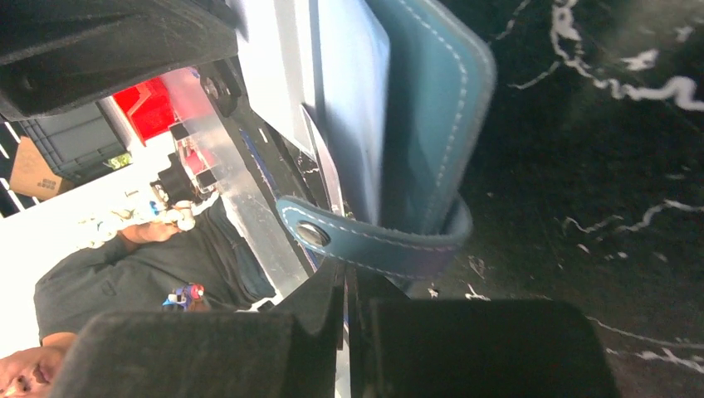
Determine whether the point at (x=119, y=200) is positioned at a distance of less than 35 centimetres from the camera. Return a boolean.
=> False
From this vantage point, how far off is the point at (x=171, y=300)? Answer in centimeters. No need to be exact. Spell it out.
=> One hundred four centimetres.
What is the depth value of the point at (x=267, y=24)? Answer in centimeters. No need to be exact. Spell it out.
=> Thirteen centimetres.
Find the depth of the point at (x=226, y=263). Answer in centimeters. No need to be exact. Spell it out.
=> One hundred fifteen centimetres.
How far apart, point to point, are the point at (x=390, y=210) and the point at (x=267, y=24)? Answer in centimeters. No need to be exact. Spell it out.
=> Eight centimetres.
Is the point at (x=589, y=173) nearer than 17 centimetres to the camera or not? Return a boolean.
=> True
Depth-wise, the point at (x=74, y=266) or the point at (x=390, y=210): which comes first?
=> The point at (x=390, y=210).
